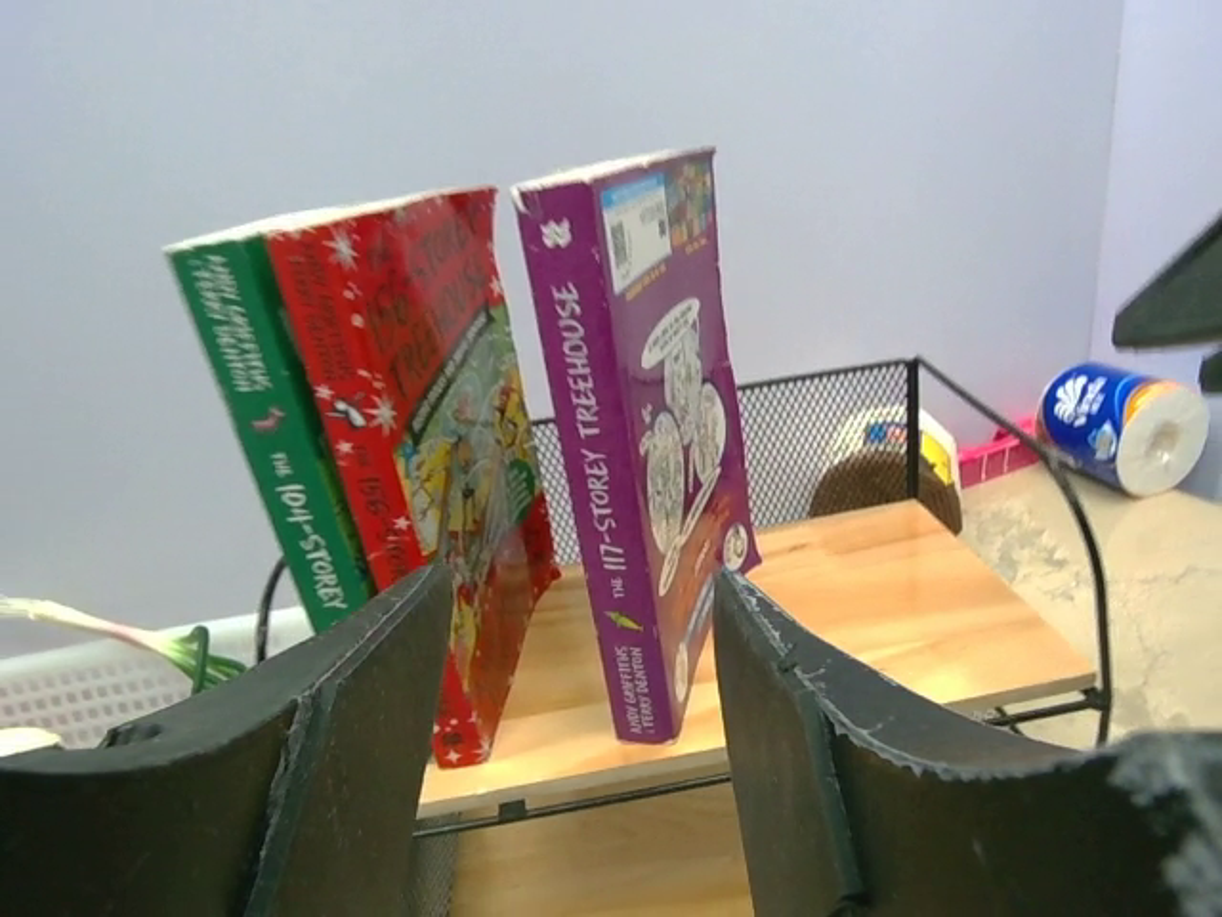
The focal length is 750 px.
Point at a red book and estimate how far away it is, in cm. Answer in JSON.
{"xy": [396, 310], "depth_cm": 23.9}
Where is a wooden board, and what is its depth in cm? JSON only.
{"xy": [881, 581], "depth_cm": 34.4}
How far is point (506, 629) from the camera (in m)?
0.323
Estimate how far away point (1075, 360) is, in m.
0.807
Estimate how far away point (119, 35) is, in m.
0.434
